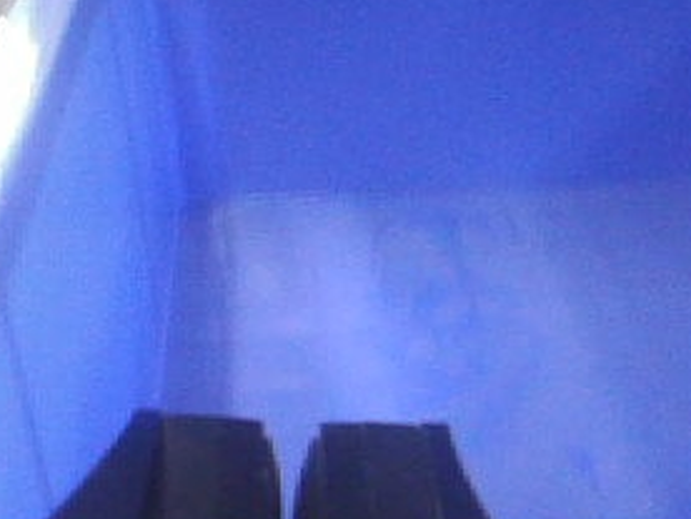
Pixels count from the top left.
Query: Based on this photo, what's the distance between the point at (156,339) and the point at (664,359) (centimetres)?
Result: Close to 19.0 cm.
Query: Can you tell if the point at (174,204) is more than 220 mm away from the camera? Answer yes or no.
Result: yes
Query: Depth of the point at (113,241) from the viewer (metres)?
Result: 0.382 m.
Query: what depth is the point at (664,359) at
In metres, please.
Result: Looks like 0.476 m.
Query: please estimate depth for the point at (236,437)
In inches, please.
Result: Somewhere near 4.3 in.
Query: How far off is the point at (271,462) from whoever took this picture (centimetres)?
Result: The depth is 10.8 cm.
